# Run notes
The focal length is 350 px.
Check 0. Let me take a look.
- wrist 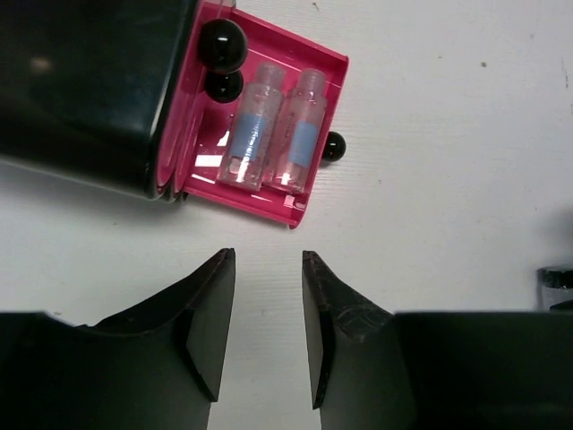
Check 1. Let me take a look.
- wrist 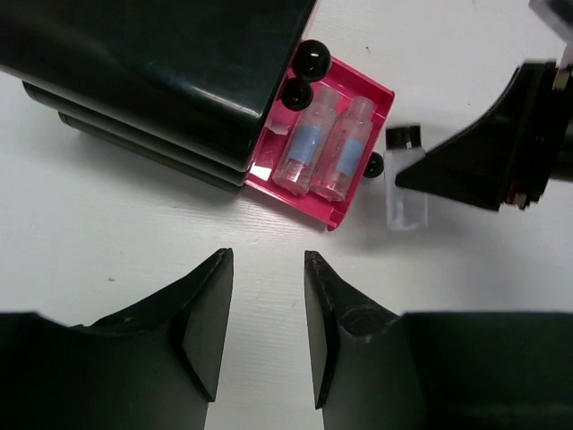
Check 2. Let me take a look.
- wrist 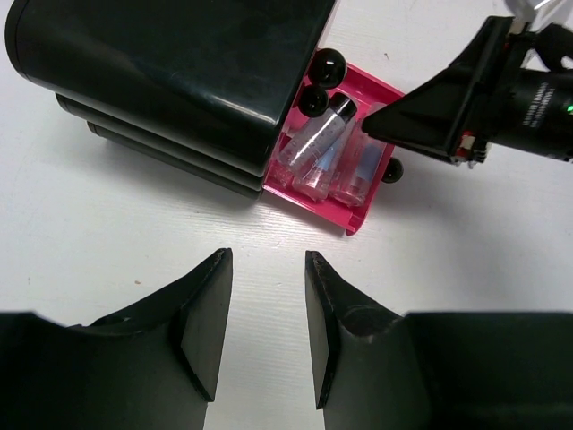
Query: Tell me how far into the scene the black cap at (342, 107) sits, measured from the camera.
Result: roughly 34.3 cm
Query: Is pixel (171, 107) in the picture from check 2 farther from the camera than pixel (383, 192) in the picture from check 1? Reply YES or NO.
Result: NO
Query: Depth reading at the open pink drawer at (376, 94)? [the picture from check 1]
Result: roughly 40.5 cm
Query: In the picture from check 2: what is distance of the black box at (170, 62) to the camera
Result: roughly 23.8 cm
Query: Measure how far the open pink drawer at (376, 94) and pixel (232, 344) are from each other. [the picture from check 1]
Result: roughly 32.6 cm
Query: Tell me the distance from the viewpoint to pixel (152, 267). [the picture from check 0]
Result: roughly 35.0 cm
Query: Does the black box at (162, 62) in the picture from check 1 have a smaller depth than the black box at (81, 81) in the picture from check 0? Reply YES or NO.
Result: NO
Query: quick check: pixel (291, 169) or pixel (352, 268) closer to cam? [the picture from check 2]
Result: pixel (291, 169)
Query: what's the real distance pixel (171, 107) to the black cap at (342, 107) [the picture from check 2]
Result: roughly 17.1 cm
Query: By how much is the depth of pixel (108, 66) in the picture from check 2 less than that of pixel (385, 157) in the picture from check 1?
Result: 6.6 cm
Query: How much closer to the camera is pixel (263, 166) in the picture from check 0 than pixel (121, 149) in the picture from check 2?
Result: 7.8 cm
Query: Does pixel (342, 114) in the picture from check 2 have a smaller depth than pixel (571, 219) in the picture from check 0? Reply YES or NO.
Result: YES
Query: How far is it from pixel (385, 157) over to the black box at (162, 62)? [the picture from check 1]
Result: roughly 19.2 cm
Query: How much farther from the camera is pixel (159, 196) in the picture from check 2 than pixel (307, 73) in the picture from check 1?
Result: 13.0 cm
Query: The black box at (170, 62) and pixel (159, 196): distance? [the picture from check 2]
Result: roughly 19.2 cm
